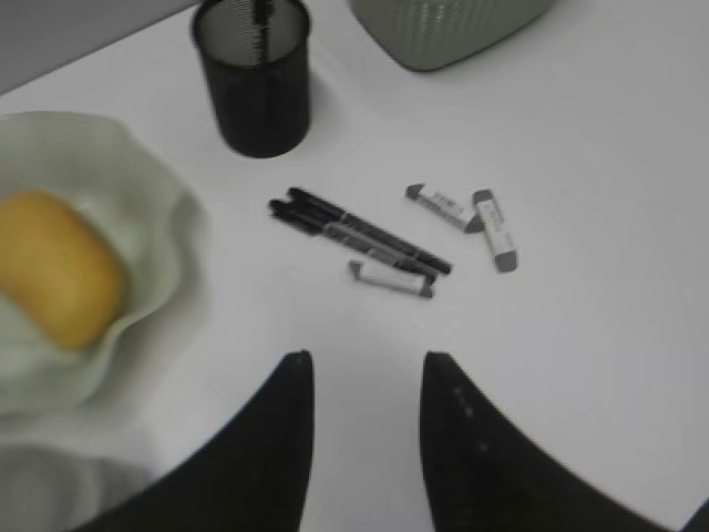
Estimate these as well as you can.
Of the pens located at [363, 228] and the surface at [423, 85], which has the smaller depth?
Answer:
Pretty sure it's the pens located at [363, 228].
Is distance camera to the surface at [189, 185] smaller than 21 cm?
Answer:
no
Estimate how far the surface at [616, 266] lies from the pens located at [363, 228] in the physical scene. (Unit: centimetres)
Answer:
Around 18.8 cm, point to point.
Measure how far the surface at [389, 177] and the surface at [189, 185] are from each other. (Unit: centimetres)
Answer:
About 15.6 cm.
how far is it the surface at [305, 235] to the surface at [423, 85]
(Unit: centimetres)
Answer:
approx 17.7 cm
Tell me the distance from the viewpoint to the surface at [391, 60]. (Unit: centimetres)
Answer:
Somewhere near 48.9 cm.
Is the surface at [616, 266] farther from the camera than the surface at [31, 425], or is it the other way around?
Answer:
I'd go with the surface at [616, 266].
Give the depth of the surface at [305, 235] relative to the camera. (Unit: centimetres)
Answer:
40.8 cm or so.
